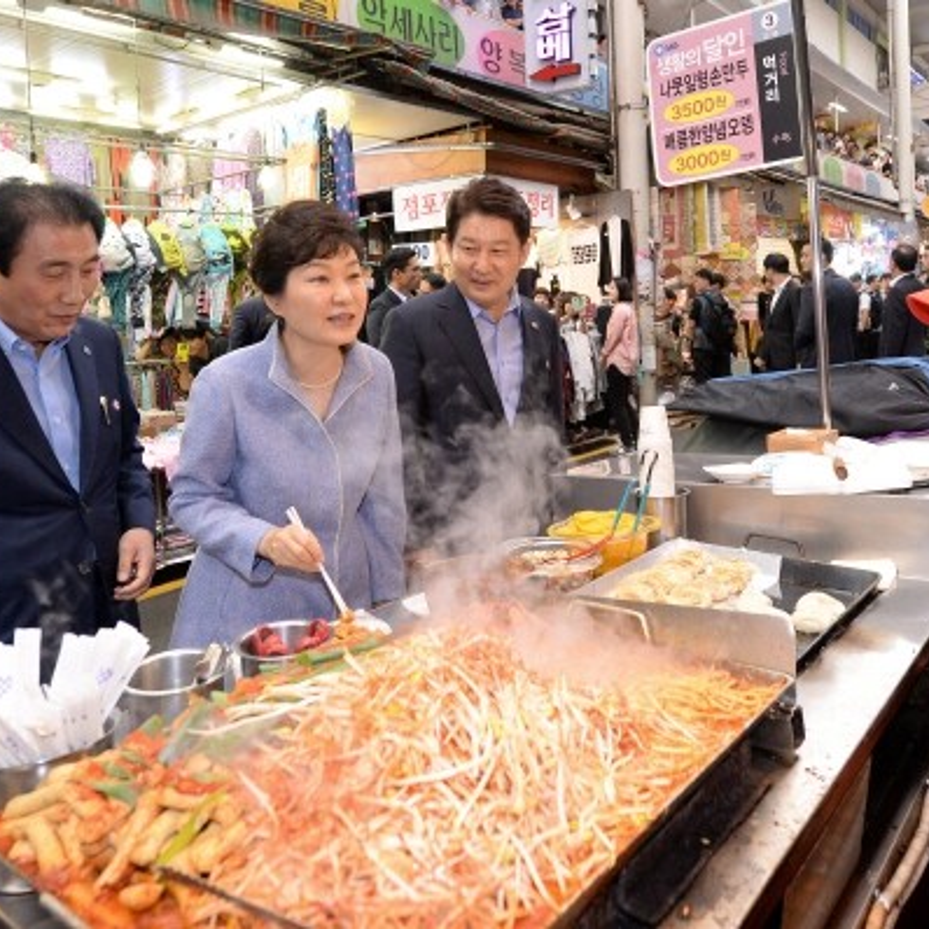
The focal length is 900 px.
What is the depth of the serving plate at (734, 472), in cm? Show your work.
Edges: (704, 471), (764, 471)
True size ≈ 22.7 cm
Size in the image = 764 - 704 = 60 px
Depth = focal length * true size / size in the image = 900 * 22.7 / 60 = 340.5 cm
